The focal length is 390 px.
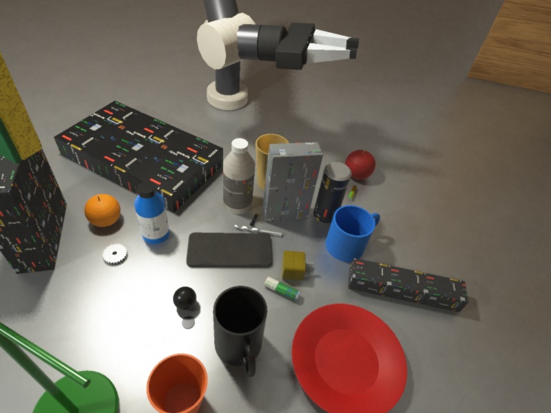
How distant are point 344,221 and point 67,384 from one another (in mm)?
543

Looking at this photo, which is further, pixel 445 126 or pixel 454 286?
pixel 445 126

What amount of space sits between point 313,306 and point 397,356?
6.23 inches

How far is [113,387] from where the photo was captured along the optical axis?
55.3 centimetres

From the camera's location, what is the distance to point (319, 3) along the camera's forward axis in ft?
5.515

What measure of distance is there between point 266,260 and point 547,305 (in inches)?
21.36

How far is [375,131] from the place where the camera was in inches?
42.10

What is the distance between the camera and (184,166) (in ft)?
2.696

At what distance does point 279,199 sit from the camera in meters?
0.760

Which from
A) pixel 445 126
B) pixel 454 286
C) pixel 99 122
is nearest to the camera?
pixel 454 286

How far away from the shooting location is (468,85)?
1303mm

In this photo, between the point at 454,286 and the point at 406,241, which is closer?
the point at 454,286

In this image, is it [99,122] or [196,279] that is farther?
[99,122]

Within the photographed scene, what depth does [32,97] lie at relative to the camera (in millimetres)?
1020

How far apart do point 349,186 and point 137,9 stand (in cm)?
113.0

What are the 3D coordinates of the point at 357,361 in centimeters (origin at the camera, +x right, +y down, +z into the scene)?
(13.3, 25.0, 62.1)

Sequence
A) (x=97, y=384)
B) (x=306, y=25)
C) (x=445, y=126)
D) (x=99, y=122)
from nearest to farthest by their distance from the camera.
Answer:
(x=97, y=384) < (x=306, y=25) < (x=99, y=122) < (x=445, y=126)

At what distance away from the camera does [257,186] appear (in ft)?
2.871

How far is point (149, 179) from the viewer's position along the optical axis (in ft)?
2.572

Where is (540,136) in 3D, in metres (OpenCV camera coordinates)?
(0.779, -0.206, 1.133)

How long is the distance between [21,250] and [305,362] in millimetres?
495

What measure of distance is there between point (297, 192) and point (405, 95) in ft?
2.212

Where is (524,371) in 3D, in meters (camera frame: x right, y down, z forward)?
(0.415, 0.275, 0.642)
